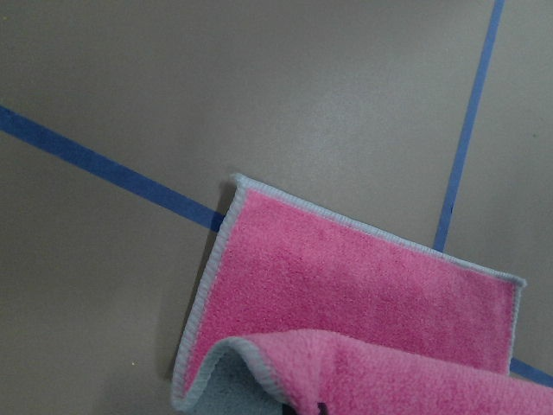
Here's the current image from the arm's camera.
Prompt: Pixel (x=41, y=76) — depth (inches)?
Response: ~7.4 in

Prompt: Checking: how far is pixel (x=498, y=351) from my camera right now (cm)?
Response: ~29.3 cm

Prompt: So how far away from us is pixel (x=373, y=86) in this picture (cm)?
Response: ~27.3 cm

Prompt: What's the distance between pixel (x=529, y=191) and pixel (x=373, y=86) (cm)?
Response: ~16.8 cm

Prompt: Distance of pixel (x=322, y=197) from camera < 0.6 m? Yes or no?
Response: yes

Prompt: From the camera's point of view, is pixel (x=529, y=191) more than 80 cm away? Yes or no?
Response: no

